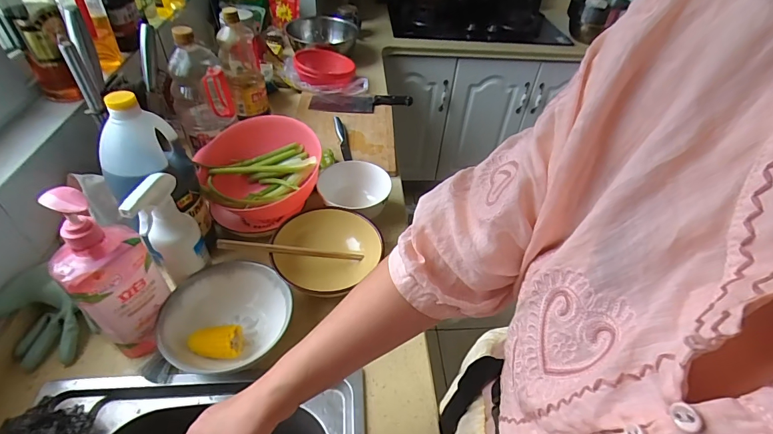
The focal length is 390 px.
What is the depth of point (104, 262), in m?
0.452
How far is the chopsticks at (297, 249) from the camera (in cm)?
63.0
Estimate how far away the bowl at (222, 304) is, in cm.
56.9
